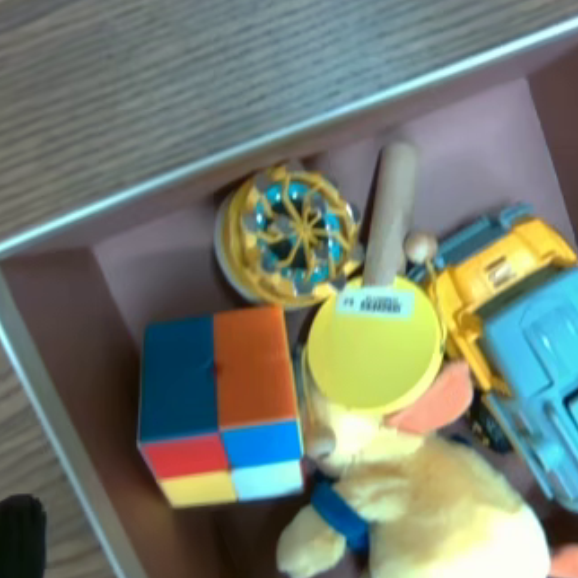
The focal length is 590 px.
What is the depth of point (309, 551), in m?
0.200
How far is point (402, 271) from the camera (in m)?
0.208
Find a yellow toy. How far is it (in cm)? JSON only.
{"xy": [462, 566], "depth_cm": 18.7}
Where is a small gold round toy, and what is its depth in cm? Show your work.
Pixel: (286, 218)
Endpoints: (237, 189), (336, 288)
Span in pixels = √((336 − 237)² + (288 − 189)²) = 140 px
True span ≈ 4.8 cm
Distance from the camera = focal length × true span ÷ span in pixels = 590 × 4.8 ÷ 140 = 20.2 cm
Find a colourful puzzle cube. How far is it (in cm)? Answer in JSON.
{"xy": [218, 428], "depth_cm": 17.7}
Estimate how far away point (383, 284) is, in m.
0.204
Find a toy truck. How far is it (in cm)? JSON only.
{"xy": [566, 410], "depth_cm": 18.2}
